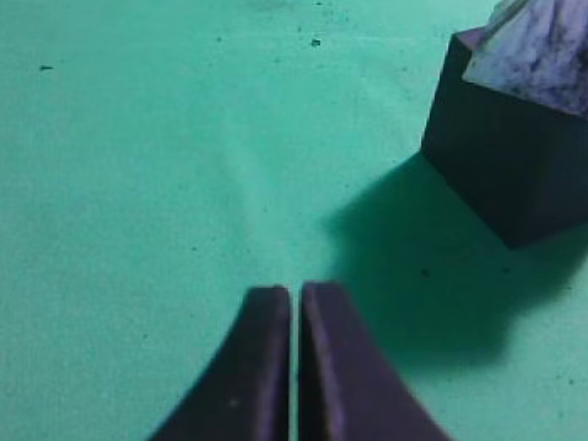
* **measured depth of point <553, 374> (millimetres):** 280
* **point <44, 377> camera depth (millimetres):** 259
* **camera-to-point <504, 371> distance (millimetres):** 279
